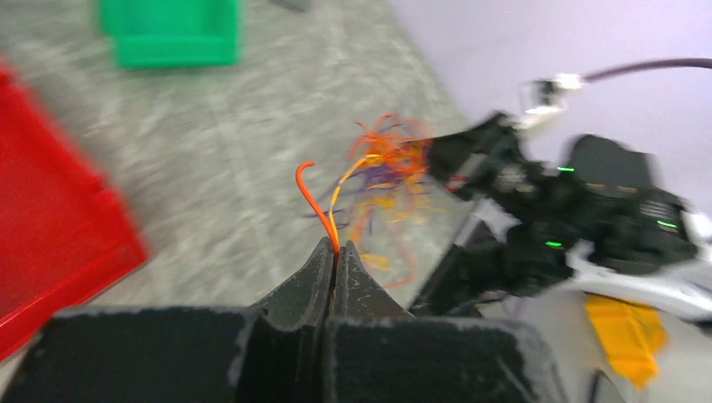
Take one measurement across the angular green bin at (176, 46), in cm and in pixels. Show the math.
Actual size ~ 12.1 cm
Edge pixels: (107, 34), (239, 34)
Size in the image = 239 - 107 = 132 px
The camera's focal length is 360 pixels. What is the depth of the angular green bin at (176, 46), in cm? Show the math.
Depth = focal length * actual size / size in the image = 360 * 12.1 / 132 = 33.0 cm
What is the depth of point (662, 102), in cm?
53.1
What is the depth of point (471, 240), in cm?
57.2
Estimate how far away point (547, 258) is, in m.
0.419
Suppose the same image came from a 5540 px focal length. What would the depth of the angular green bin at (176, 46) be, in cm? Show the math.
Depth = focal length * actual size / size in the image = 5540 * 12.1 / 132 = 507.8 cm
